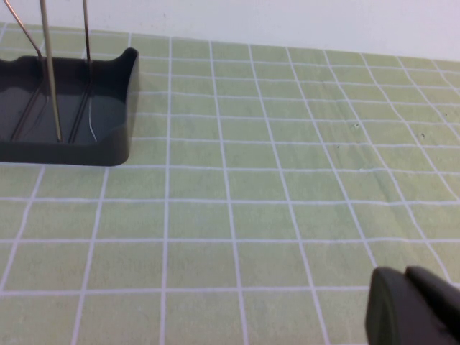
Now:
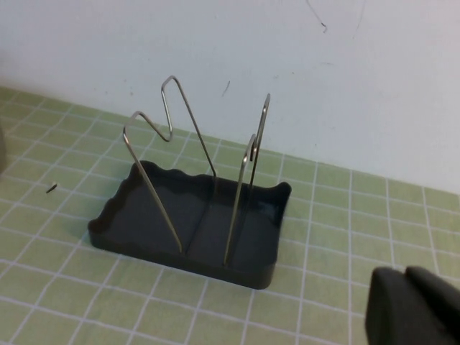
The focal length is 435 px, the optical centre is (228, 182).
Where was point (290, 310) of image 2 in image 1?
[156, 179]
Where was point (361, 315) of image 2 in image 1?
[238, 169]
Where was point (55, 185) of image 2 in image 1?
out of view
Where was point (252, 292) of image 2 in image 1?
[106, 169]
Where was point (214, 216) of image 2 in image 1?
[47, 102]
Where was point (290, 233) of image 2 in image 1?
[147, 106]
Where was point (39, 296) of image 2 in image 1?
out of view
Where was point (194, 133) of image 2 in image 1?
[13, 23]
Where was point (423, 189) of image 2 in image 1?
[287, 49]
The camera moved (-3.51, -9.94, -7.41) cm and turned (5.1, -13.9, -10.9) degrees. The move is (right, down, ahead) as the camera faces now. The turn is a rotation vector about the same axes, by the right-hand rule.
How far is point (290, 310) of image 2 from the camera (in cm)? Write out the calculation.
Same point in image 1: (156, 179)
Lens distortion: small
Corrected for the turn = (156, 179) rotated by (-5.1, 13.9, 10.9) degrees = (260, 214)
Shift in y = 214 - 310 = -96 px
Pixels from centre = 214 - 182 = 32 px
Depth = (focal length × move down - pixels from centre × move ahead) / shift = (435 × (-9.94) - 32 × (-7.41)) / (-96) = (-4323.9 - (-237.12)) / (-96) = -4086.78 / (-96) = 42.6 cm
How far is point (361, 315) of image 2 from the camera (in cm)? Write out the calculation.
Same point in image 1: (238, 169)
Lens distortion: small
Corrected for the turn = (238, 169) rotated by (-5.1, 13.9, 10.9) degrees = (344, 220)
Shift in y = 220 - 315 = -95 px
Pixels from centre = 220 - 182 = 38 px
Depth = (focal length × move down - pixels from centre × move ahead) / shift = (435 × (-9.94) - 38 × (-7.41)) / (-95) = (-4323.9 - (-281.58)) / (-95) = -4042.32 / (-95) = 42.6 cm
